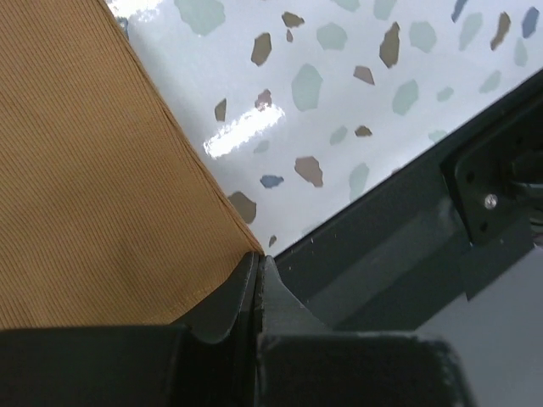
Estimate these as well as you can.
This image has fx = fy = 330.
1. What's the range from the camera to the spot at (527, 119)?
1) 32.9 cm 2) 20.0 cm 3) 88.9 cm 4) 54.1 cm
2
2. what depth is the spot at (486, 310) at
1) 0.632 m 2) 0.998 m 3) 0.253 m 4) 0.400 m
3
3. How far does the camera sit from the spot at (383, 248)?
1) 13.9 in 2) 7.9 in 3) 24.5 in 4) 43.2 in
2
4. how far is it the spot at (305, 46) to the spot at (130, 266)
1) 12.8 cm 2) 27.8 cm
1
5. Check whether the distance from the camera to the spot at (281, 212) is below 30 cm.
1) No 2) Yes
2
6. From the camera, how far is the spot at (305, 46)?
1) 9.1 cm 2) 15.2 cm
2
